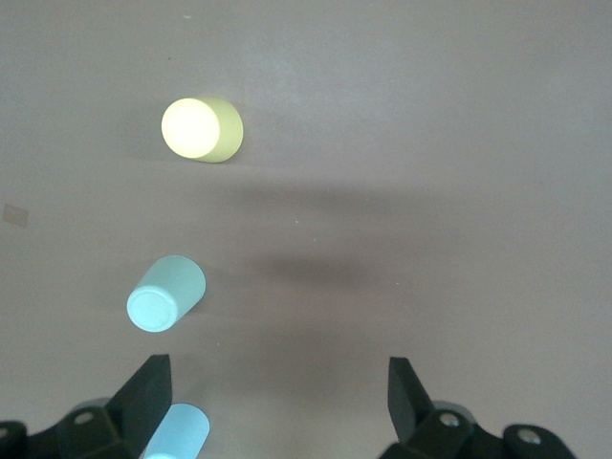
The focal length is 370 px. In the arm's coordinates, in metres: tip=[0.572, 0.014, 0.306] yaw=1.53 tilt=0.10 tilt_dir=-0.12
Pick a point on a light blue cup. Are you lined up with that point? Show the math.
Light blue cup: pixel (173, 284)
Going straight down, the gripper lands at: (299, 226)
Offset right in the image ≈ -0.142 m
Offset up in the image ≈ -0.053 m
Image right, in the arm's axes = (cos(yaw), sin(yaw)) = (cos(1.53), sin(1.53)) = (0.041, 0.999)
Image up, in the arm's axes = (-sin(yaw), cos(yaw)) = (-0.999, 0.041)
Move = offset right × image right + offset up × image up = -0.142 × (0.041, 0.999) + (-0.053) × (-0.999, 0.041) = (0.047, -0.144) m
New position = tip + move = (0.572, 0.014) + (0.047, -0.144) = (0.619, -0.130) m
Length of the move = √(0.047² + (-0.144)²) = 0.151 m
Lined up (within 0.02 m)? 0.151 ≥ 0.02, so no
